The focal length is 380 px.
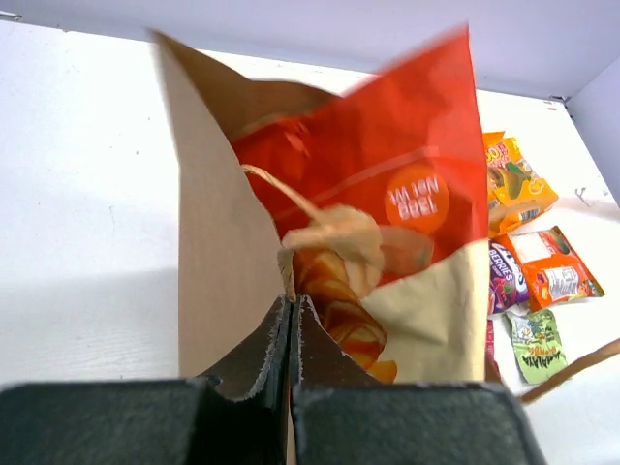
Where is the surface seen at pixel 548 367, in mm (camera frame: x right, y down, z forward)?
(332, 189, 534)

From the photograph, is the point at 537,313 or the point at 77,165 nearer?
the point at 77,165

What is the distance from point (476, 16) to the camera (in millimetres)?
670

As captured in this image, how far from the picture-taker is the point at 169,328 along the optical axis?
1.381 feet

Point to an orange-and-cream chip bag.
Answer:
(387, 194)

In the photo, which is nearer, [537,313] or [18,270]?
[18,270]

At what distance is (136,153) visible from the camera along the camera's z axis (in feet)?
1.662

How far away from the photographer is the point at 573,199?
2.382 feet

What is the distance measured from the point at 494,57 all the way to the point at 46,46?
2.592 ft

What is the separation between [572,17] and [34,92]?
909 mm

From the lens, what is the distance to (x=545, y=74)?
821 millimetres

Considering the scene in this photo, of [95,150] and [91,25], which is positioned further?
[91,25]

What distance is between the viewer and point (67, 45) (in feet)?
1.815

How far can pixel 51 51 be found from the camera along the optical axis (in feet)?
1.773

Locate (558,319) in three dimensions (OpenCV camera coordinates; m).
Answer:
(0.378, 0.130, 0.583)

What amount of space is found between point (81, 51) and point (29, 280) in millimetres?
359

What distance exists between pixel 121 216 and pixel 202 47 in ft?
1.161

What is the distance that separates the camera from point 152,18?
592mm
